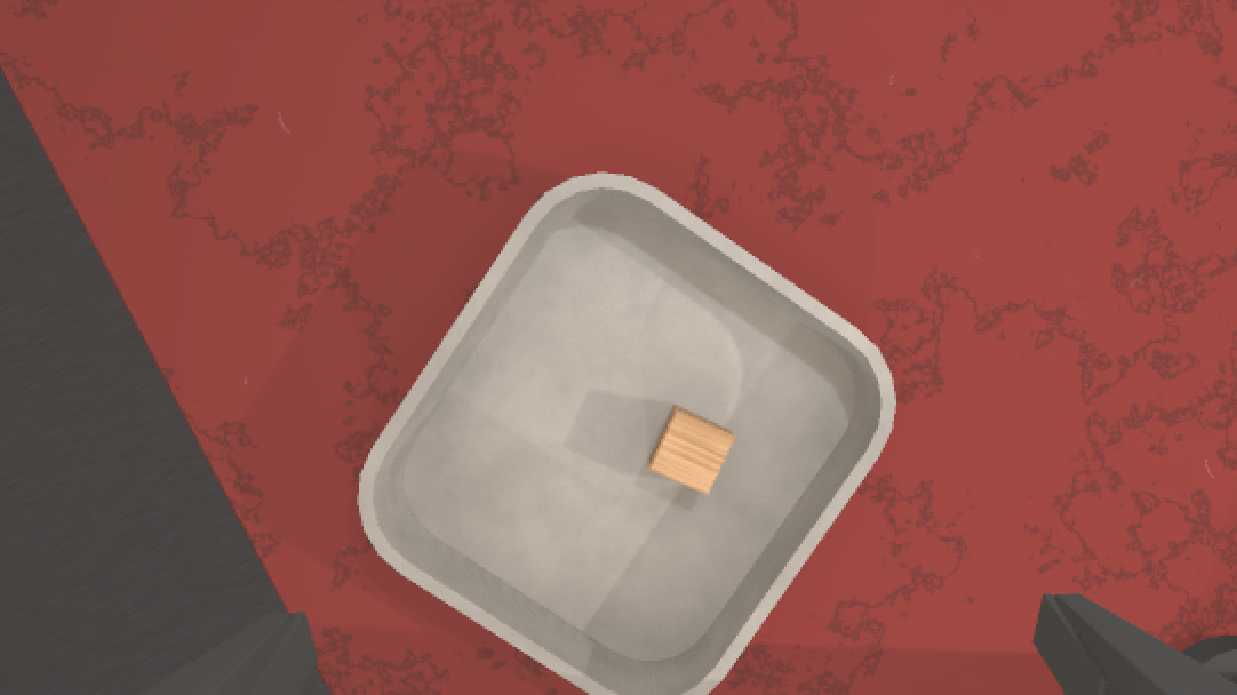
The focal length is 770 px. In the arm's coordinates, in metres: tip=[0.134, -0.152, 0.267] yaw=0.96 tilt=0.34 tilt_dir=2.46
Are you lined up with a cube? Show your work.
Cube: at (691, 449)
Going straight down, the gripper lands at: (653, 403)
Offset right in the image ≈ 0.019 m
Offset up in the image ≈ -0.021 m
Image right, in the arm's axes = (cos(yaw), sin(yaw)) = (cos(0.96), sin(0.96)) = (0.574, 0.819)
Image up, in the arm's axes = (-sin(yaw), cos(yaw)) = (-0.819, 0.574)
Move = offset right × image right + offset up × image up = 0.019 × (0.574, 0.819) + (-0.021) × (-0.819, 0.574) = (0.028, 0.004) m
New position = tip + move = (0.134, -0.152) + (0.028, 0.004) = (0.162, -0.148) m
Distance to move = √(0.028² + 0.004²) = 0.028 m
Lined up (within 0.02 m)? 0.028 ≥ 0.02, so no
